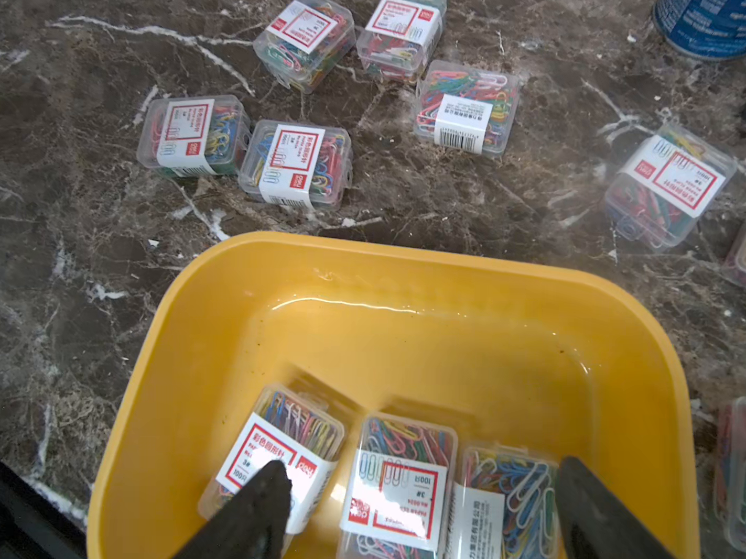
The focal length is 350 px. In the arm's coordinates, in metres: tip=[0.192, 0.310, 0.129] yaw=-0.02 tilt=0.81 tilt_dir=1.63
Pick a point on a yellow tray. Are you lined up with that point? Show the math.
Yellow tray: pixel (524, 355)
Where the gripper would land if it went straight down: (440, 448)
Offset right in the image ≈ 0.051 m
Offset up in the image ≈ 0.048 m
Image right, in the arm's axes = (cos(yaw), sin(yaw)) = (cos(-0.02), sin(-0.02)) = (1.000, -0.020)
Image up, in the arm's axes = (-sin(yaw), cos(yaw)) = (0.020, 1.000)
Move = offset right × image right + offset up × image up = 0.051 × (1.000, -0.020) + 0.048 × (0.020, 1.000) = (0.052, 0.047) m
Target = tip + move = (0.192, 0.310) + (0.052, 0.047) = (0.244, 0.357) m
Distance to move = √(0.052² + 0.047²) = 0.070 m
Lined up (within 0.02 m)? 0.070 ≥ 0.02, so no
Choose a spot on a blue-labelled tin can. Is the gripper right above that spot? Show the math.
Blue-labelled tin can: pixel (720, 6)
Where the gripper would land if it went straight down: (440, 448)
Offset right in the image ≈ 0.197 m
Offset up in the image ≈ 0.263 m
Image right, in the arm's axes = (cos(yaw), sin(yaw)) = (cos(-0.02), sin(-0.02)) = (1.000, -0.020)
Image up, in the arm's axes = (-sin(yaw), cos(yaw)) = (0.020, 1.000)
Move = offset right × image right + offset up × image up = 0.197 × (1.000, -0.020) + 0.263 × (0.020, 1.000) = (0.202, 0.259) m
Target = tip + move = (0.192, 0.310) + (0.202, 0.259) = (0.394, 0.569) m
Distance to move = √(0.202² + 0.259²) = 0.328 m
Lined up (within 0.02 m)? 0.328 ≥ 0.02, so no
